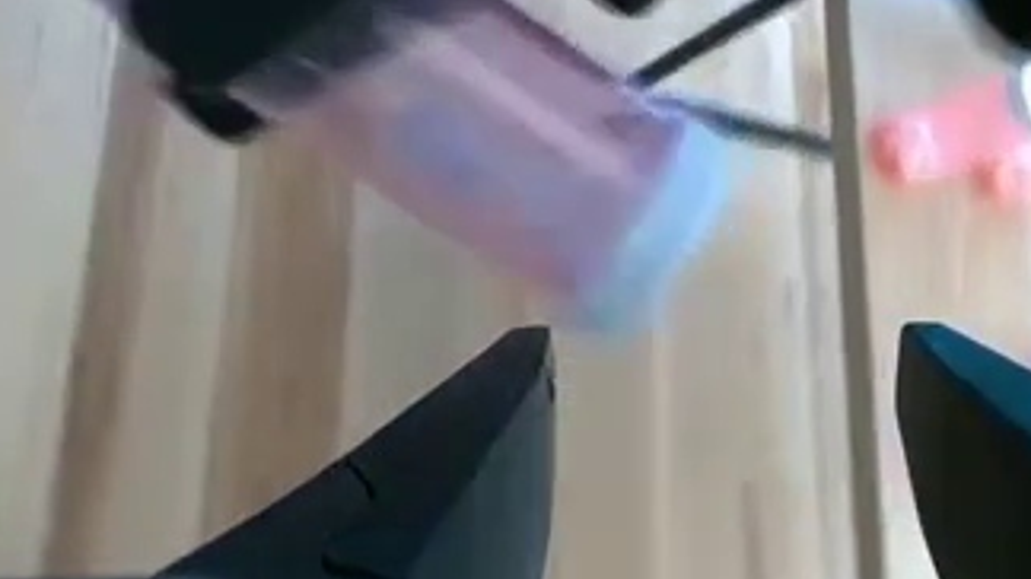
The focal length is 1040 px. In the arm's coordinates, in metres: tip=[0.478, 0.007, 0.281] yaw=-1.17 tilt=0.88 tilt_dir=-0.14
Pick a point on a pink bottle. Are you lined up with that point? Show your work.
Pink bottle: pixel (475, 119)
Spot straight below the gripper: (211, 503)
Gap right in the picture: about -0.028 m, ignoring height (the point only appears right of the landing spot because of the viewpoint)
Gap up in the picture: about 0.027 m
Picture right, in the arm's axes = (cos(yaw), sin(yaw)) = (cos(-1.17), sin(-1.17)) = (0.390, -0.921)
Picture up, in the arm's axes = (-sin(yaw), cos(yaw)) = (0.921, 0.390)
Move = gap right * picture right + gap up * picture up = -0.028 * (0.390, -0.921) + 0.027 * (0.921, 0.390) = (0.014, 0.036) m
Target = tip + move = (0.478, 0.007) + (0.014, 0.036) = (0.492, 0.043) m
Distance to move = sqrt(0.014^2 + 0.036^2) = 0.039 m
Lined up (within 0.02 m)? 0.039 >= 0.02, so no
